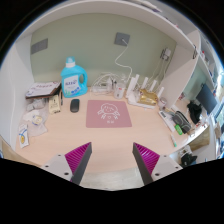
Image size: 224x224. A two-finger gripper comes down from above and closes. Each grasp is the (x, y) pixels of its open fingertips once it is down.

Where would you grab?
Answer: [[69, 106], [81, 105]]

